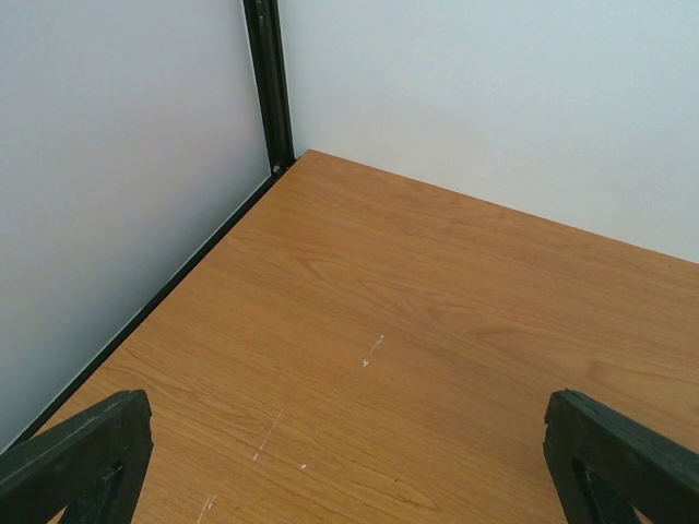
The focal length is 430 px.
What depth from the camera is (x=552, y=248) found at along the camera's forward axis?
19.86 inches

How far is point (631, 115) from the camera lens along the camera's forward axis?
0.41 m

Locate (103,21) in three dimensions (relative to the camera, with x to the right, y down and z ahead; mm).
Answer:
(-208, -208, 362)

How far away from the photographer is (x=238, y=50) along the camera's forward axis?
20.40 inches

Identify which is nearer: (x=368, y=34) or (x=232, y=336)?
(x=232, y=336)

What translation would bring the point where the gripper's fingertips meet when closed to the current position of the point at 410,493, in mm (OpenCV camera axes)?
(50, 144, 235)

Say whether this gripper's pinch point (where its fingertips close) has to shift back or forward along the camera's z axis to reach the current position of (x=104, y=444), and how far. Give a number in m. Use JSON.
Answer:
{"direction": "back", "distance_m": 0.018}

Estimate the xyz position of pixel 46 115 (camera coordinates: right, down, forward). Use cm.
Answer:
(-24.4, -12.2, 34.5)

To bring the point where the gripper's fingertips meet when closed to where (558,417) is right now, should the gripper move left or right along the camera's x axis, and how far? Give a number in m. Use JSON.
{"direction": "right", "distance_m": 0.044}

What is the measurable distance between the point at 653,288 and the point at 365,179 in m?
0.37

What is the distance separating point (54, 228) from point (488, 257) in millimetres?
445

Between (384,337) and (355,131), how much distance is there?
29.9cm

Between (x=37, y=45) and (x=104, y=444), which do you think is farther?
(x=37, y=45)

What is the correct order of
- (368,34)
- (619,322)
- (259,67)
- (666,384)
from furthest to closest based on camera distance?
1. (259,67)
2. (368,34)
3. (619,322)
4. (666,384)

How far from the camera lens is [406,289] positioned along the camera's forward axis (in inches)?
18.27

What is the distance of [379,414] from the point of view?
0.37 meters

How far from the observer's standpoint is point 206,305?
1.477 ft

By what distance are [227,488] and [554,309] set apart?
0.36 meters

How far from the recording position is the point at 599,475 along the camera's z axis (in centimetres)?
7.6

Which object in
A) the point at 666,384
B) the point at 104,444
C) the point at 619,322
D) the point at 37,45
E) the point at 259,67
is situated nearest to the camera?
the point at 104,444

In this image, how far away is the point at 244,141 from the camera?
1.921 feet

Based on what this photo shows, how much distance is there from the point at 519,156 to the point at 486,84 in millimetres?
93

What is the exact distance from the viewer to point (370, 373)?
1.305 ft

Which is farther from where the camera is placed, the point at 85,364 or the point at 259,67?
the point at 259,67

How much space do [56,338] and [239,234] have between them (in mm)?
218

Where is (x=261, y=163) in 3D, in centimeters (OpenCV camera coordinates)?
(-12.5, -15.2, 64.0)

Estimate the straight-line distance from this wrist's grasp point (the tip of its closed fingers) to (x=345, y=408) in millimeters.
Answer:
295
